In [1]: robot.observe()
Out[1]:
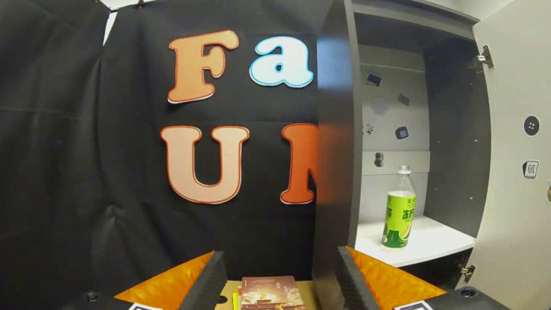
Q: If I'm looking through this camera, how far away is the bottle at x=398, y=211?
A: 0.456 meters
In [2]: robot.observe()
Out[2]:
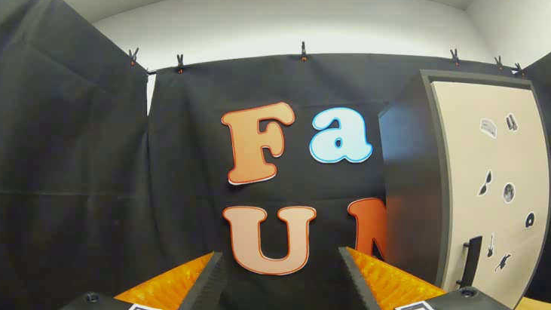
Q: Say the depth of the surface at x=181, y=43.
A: 1.598 meters
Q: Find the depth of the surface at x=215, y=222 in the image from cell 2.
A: 0.859 meters
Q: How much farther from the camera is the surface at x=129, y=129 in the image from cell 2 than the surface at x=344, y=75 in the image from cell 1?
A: 0.345 meters
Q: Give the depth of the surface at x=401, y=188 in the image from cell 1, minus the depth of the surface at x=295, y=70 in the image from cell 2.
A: -0.485 meters
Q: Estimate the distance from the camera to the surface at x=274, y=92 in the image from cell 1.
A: 0.816 meters
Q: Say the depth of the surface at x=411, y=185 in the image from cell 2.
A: 0.490 meters
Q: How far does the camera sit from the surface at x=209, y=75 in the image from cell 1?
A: 0.821 meters
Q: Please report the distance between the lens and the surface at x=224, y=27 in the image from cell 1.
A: 0.821 meters
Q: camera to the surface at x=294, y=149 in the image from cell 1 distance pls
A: 0.789 meters
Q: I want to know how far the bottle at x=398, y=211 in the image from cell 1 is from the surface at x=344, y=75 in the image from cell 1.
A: 0.337 meters
